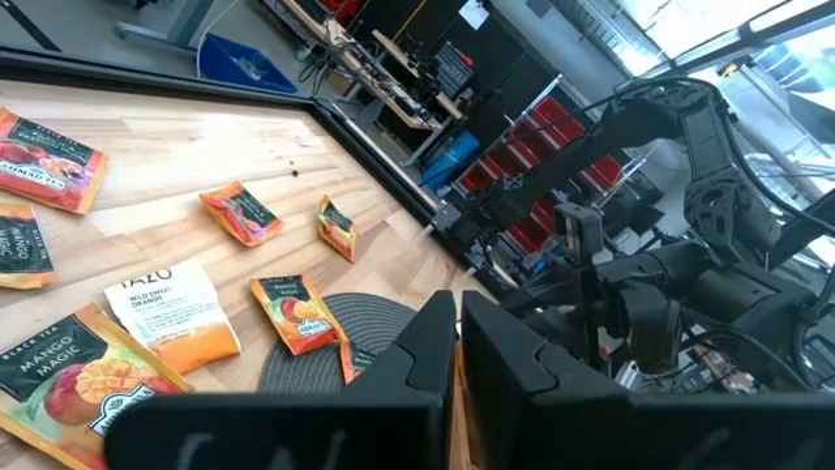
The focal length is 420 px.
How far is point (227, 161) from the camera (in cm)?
45.5
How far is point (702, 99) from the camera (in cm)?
48.4
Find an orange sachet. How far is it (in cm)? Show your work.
Location: (236, 209)
Edge pixels: (217, 190), (266, 239)
Size in the image = sqrt((266 - 217)**2 + (239 - 190)**2) = 69 px
Physical size ~ 6.5 cm
Depth = focal length * physical size / size in the image = 420 * 6.5 / 69 = 39.6 cm
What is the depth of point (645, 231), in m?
4.098
